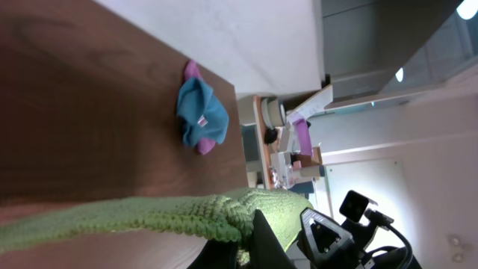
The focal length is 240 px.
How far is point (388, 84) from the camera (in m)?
1.814
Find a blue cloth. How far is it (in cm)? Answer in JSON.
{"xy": [199, 104], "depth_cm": 60.3}
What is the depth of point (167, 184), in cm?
52.6
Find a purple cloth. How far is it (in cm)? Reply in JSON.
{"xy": [206, 144], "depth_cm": 67.2}
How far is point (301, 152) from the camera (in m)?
1.840
